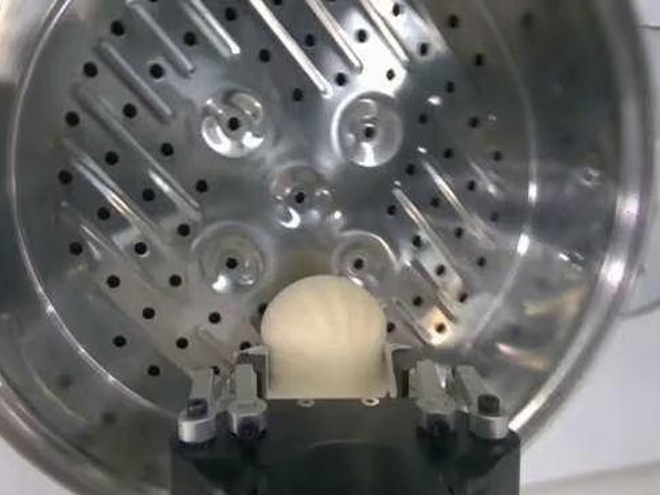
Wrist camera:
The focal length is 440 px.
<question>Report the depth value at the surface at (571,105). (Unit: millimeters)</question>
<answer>Roughly 229 millimeters.</answer>
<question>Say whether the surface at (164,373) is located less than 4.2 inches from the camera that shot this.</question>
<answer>No.</answer>
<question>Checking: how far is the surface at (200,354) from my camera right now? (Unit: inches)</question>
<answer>Roughly 9.7 inches.</answer>
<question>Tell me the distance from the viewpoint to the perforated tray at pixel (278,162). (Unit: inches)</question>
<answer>Roughly 9.4 inches.</answer>
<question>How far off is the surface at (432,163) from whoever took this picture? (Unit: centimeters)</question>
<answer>Roughly 26.0 centimeters.</answer>
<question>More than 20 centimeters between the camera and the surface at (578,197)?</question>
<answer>Yes.</answer>
